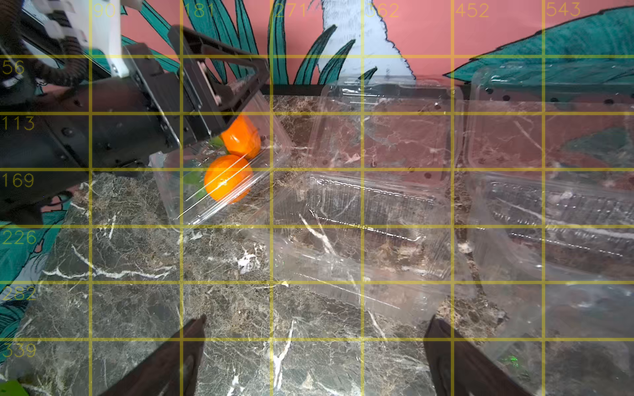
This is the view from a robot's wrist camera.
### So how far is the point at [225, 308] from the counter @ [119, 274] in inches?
7.9 in.

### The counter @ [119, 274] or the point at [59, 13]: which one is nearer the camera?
The point at [59, 13].

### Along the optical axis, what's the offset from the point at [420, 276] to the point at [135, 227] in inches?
4.8 in.

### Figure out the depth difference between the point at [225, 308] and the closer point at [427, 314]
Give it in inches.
2.3 in.

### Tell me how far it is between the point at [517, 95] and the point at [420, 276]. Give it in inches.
9.0 in.

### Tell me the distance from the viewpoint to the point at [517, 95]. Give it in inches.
10.2 in.

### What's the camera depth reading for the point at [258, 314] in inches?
11.1 in.

